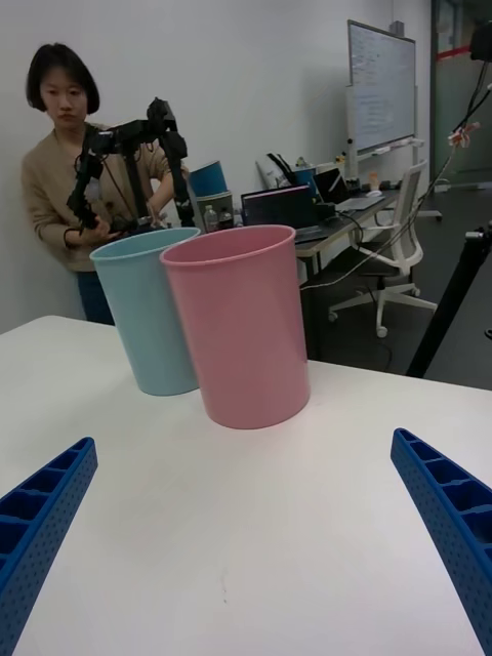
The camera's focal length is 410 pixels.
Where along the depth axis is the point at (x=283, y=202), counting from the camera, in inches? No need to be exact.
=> Approximately 63 in.
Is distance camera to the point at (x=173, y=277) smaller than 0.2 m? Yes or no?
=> No.
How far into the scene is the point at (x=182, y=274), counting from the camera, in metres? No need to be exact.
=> Approximately 0.43 m.
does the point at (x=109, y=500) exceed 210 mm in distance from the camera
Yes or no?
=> Yes.
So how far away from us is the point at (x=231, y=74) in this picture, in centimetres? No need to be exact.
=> Approximately 224 cm.
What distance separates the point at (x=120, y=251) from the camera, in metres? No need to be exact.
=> Approximately 0.62 m.
